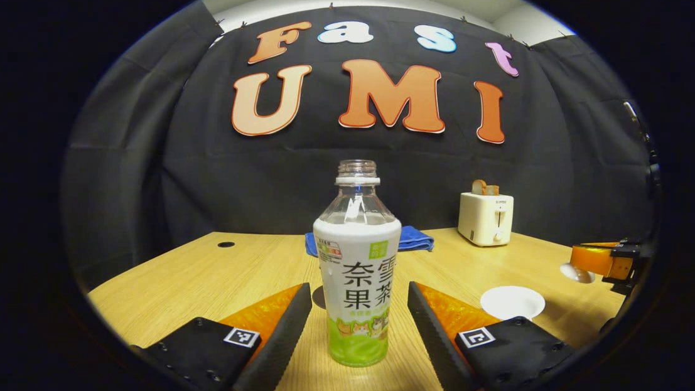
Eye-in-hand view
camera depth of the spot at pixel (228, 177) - 617 millimetres
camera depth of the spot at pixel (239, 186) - 625 millimetres
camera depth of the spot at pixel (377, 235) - 115 millimetres
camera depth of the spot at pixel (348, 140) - 620 millimetres
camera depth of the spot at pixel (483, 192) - 532 millimetres
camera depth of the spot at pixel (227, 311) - 218 millimetres
